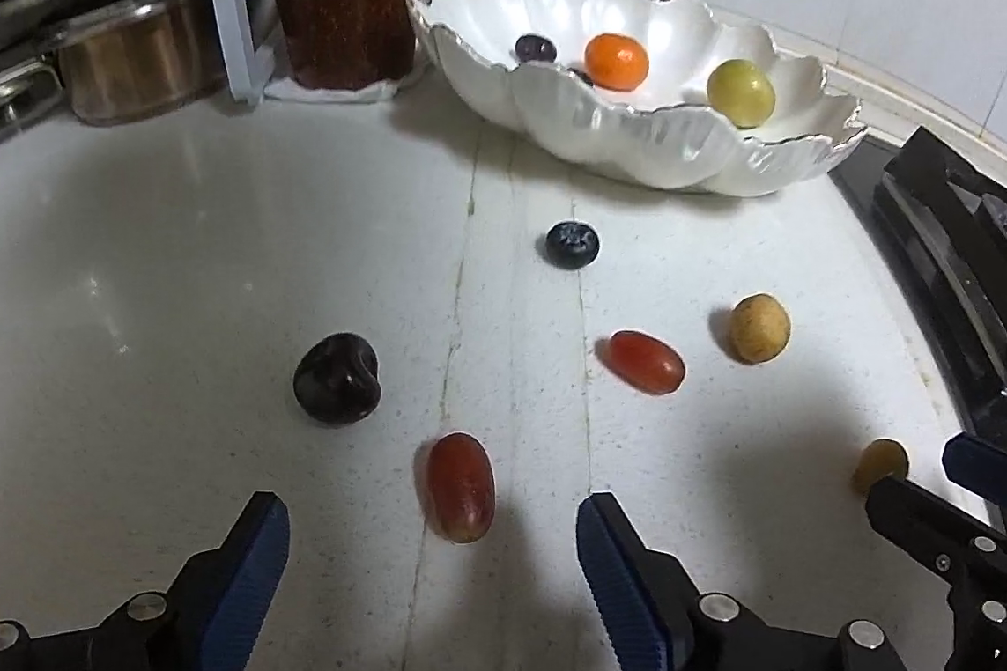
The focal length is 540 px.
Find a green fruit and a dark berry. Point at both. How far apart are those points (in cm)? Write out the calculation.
Green fruit: pixel (738, 91), depth ≈ 27.3 cm
Dark berry: pixel (337, 377), depth ≈ 16.0 cm
Difference in the image plane ≈ 28.6 cm
Depth difference = 27.3 − 16.0 = 11.3 cm
Total distance = √(difference in the image plane² + depth difference²) = √(28.6² + 11.3²) = 30.8 cm
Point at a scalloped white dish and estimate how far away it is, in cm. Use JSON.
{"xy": [660, 135], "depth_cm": 19.4}
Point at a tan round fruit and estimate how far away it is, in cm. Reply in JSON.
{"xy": [758, 333], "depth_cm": 17.7}
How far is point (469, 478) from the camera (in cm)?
14.6
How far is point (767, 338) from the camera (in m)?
0.175
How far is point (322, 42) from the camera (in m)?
0.292
